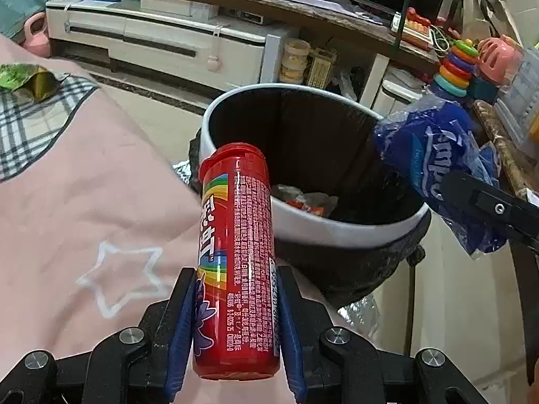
[request] A person stands in front of the camera, facing it. Which of their hands, right or left, is nearer to the blue wrapper?
[reply] left
[request] After a horizontal flip of the picture, would the red candy tube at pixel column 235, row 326 sit further to the left or right than the blue wrapper?
[reply] right
[request] Suppose scene points in front of the lens get negative z values. Which object's z is the maximum of the two, the red candy tube or the blue wrapper?
[reply] the red candy tube
[request] Rotating the picture 90 degrees counterclockwise, which would sit farther left, the red candy tube or the blue wrapper?
[reply] the blue wrapper
[request] Towing the blue wrapper and the red candy tube away from the lens together, is the red candy tube the trailing one?
[reply] yes
